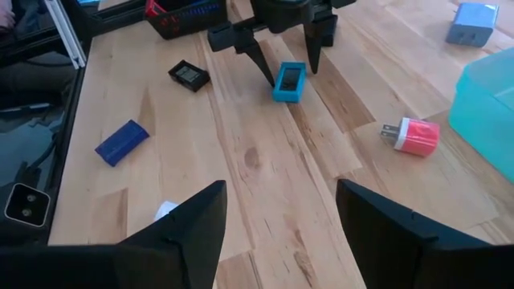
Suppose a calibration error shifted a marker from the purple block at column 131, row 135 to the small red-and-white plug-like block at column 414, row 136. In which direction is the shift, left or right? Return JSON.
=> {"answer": "right"}
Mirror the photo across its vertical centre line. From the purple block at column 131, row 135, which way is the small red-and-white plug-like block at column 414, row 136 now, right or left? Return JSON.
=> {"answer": "left"}
